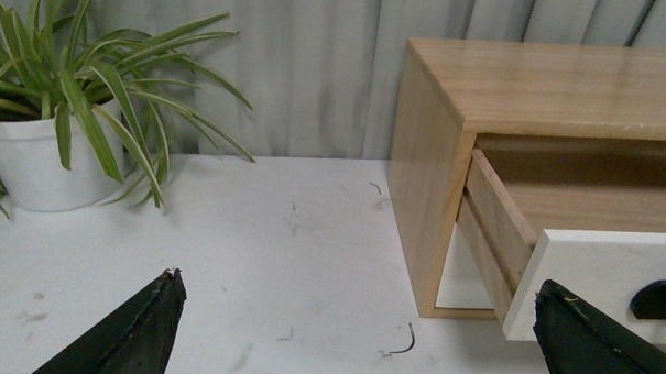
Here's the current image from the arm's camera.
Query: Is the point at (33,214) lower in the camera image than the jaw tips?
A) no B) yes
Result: A
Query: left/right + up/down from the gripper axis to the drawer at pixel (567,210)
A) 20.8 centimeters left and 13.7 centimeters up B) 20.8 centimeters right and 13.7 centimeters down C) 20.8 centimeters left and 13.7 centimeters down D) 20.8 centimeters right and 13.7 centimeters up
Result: B
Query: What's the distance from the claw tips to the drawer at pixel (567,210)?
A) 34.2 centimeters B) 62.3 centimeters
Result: A
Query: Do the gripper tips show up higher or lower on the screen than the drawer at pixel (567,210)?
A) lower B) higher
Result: A
